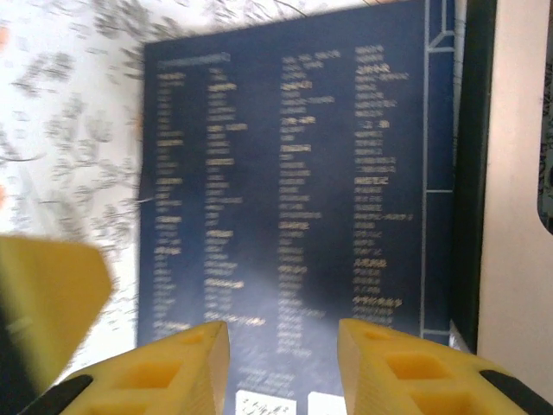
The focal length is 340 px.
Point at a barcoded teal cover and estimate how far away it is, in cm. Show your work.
Location: (296, 186)
Edges: (141, 206), (451, 208)
Apparent size = sqrt((451 - 141)^2 + (208 - 206)^2) = 310 px
Physical size: about 13.0 cm
Distance = focal length * physical size / apparent size = 340 * 13.0 / 310 = 14.3 cm
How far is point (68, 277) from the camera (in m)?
0.08
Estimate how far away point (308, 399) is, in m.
0.13
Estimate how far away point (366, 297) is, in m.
0.12
